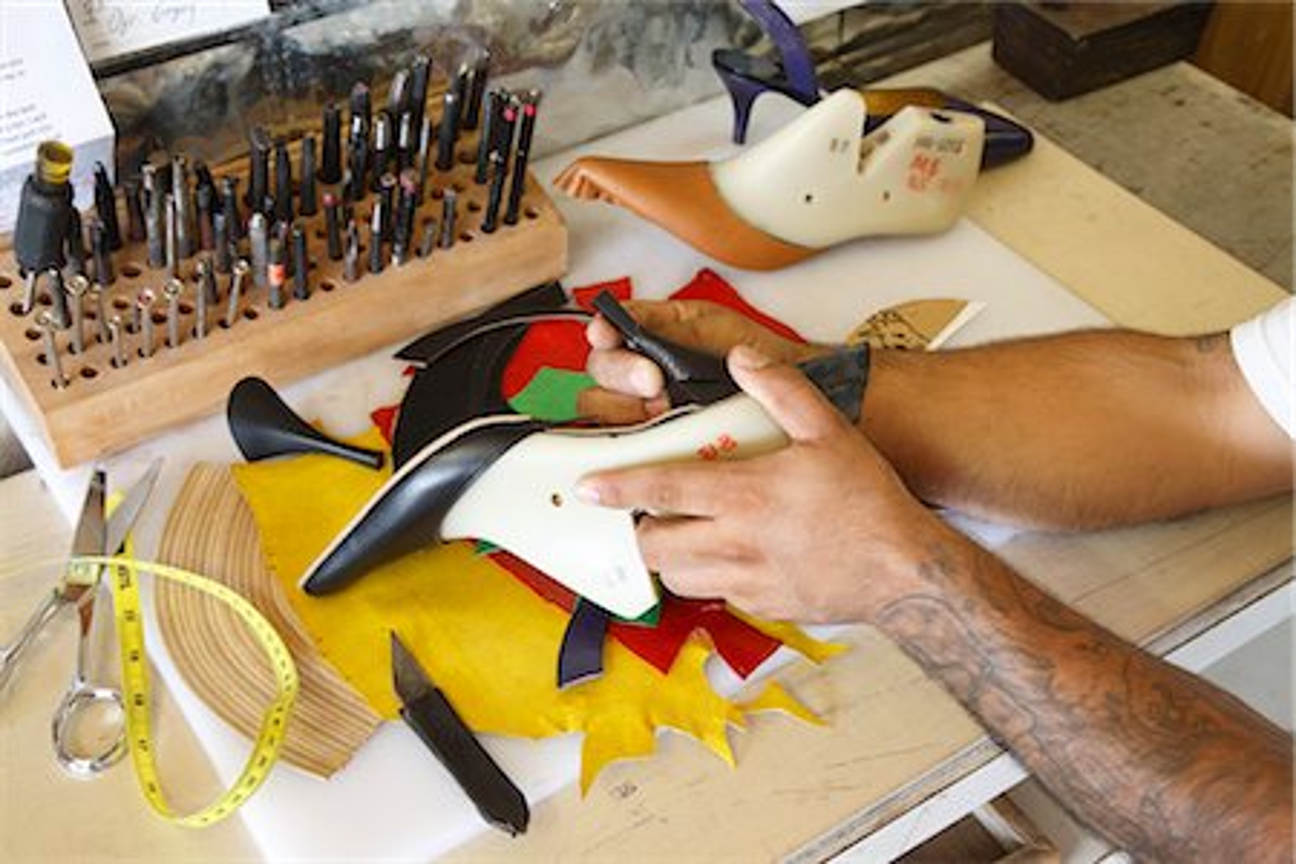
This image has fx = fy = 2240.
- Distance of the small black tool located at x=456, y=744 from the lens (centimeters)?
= 113.0
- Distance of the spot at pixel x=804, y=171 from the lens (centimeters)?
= 141.2
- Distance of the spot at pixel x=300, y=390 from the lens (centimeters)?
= 132.4
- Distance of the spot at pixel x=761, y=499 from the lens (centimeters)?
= 114.4
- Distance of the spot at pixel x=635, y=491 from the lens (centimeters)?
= 113.4
